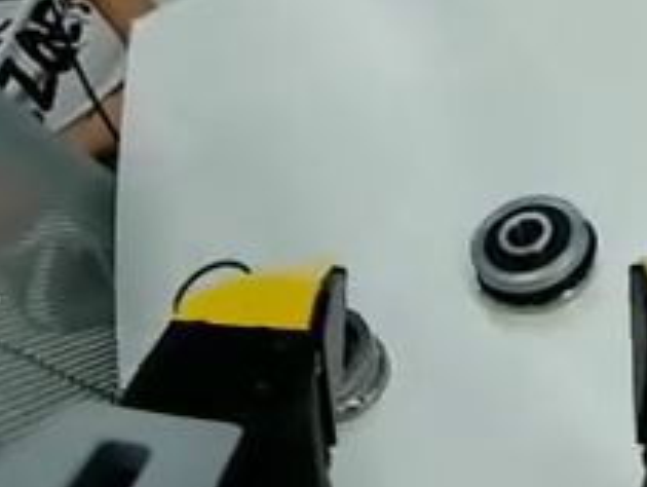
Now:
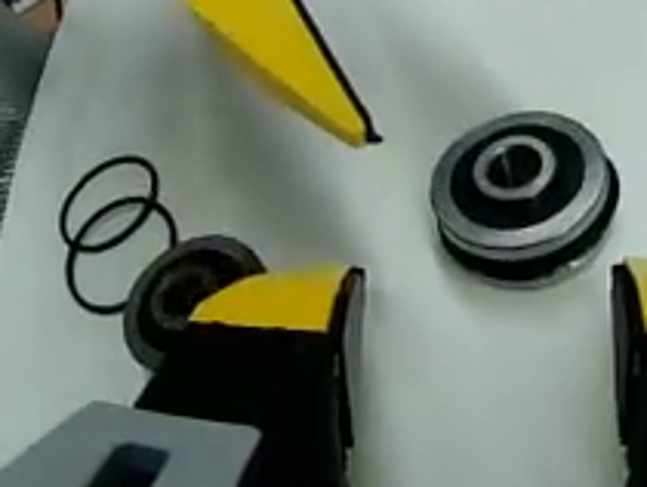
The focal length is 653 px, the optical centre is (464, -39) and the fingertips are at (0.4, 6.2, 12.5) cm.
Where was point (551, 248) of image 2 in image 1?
[552, 282]
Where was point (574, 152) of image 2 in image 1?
[565, 221]
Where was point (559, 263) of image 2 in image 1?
[559, 292]
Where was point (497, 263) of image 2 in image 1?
[519, 296]
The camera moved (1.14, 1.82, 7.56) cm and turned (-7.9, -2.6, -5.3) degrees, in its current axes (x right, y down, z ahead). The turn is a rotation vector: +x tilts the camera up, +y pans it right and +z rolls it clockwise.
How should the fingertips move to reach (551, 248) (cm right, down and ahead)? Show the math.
In image 1: (552, 282)
Lens distortion: too large to triangulate
Estimated depth ~ 12.8 cm
Right of the camera ~ 1.8 cm
Down from the camera ~ 6.1 cm
Offset = (right, down, depth) - fingertips = (1.8, 6.1, 12.8) - (0.4, 6.2, 12.5) = (1.4, -0.1, 0.3) cm
Between the fingers? yes
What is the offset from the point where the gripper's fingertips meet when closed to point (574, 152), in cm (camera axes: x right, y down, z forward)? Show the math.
In image 1: (565, 221)
Lens distortion: too large to triangulate
Estimated depth ~ 14.5 cm
Right of the camera ~ 2.6 cm
Down from the camera ~ 4.4 cm
Offset = (right, down, depth) - fingertips = (2.6, 4.4, 14.5) - (0.4, 6.2, 12.5) = (2.2, -1.8, 2.0) cm
Between the fingers? no
